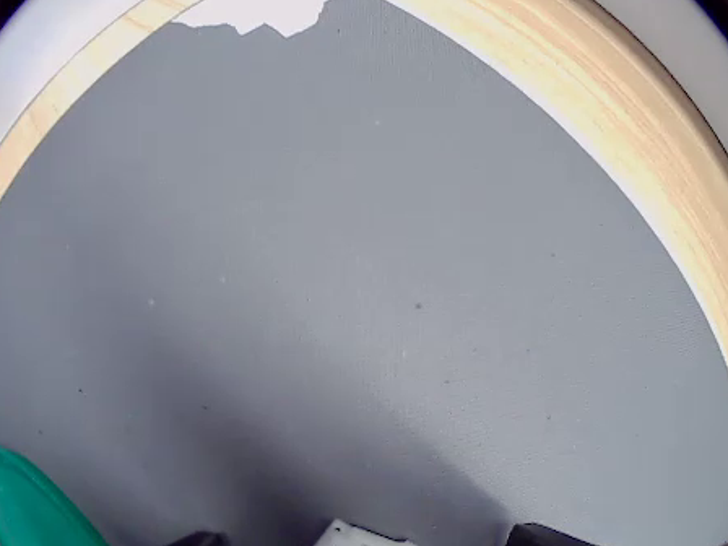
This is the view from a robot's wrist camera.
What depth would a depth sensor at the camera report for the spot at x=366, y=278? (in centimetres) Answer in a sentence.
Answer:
The photo places the spot at x=366, y=278 at a depth of 9.0 centimeters.
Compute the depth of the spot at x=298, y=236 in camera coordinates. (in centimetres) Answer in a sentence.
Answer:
Relative to the camera, the spot at x=298, y=236 sits at a depth of 9.2 centimeters.
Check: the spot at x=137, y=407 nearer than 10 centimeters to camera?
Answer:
Yes
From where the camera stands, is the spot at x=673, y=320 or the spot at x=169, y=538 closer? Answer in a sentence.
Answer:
Of the spot at x=673, y=320 and the spot at x=169, y=538, the one in front from the camera's view is the spot at x=169, y=538.
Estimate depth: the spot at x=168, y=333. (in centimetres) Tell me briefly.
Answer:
The camera depth at the spot at x=168, y=333 is 8.5 centimeters.
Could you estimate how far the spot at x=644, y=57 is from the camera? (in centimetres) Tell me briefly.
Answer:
The camera depth at the spot at x=644, y=57 is 12.2 centimeters.
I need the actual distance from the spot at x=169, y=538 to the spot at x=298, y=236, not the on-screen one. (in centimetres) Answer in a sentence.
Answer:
The Euclidean distance from the spot at x=169, y=538 to the spot at x=298, y=236 measures 7.3 centimeters.
